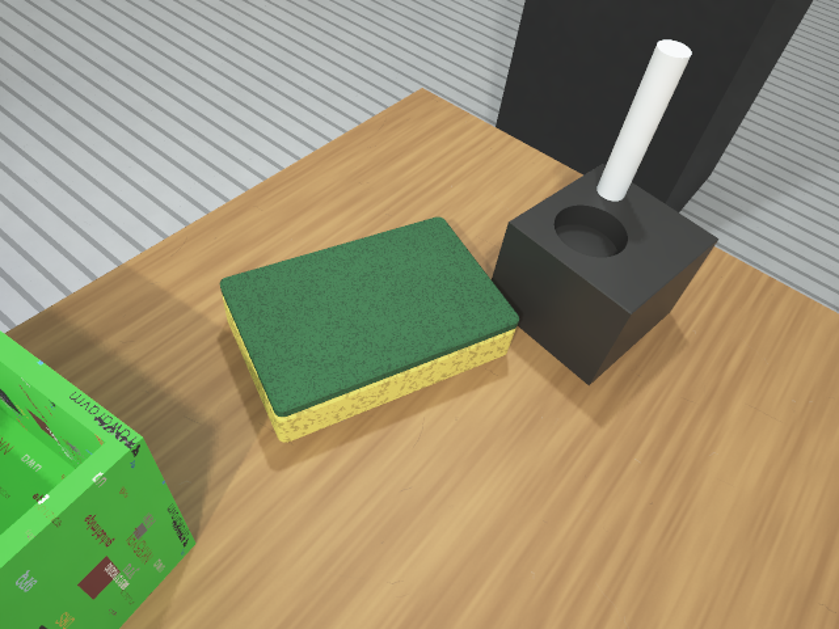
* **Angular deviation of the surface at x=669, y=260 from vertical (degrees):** 90 deg
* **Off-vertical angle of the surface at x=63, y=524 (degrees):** 0 deg
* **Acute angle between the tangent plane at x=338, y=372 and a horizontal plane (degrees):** 0 deg
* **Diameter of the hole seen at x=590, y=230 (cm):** 3.2 centimetres
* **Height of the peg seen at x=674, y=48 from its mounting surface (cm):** 6.9 centimetres
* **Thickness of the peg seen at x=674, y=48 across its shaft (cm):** 1.3 centimetres
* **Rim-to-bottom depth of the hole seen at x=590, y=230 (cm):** 1.2 centimetres
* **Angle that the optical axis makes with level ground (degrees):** 51 deg
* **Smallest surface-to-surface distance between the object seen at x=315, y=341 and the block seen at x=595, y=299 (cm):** 0.8 centimetres
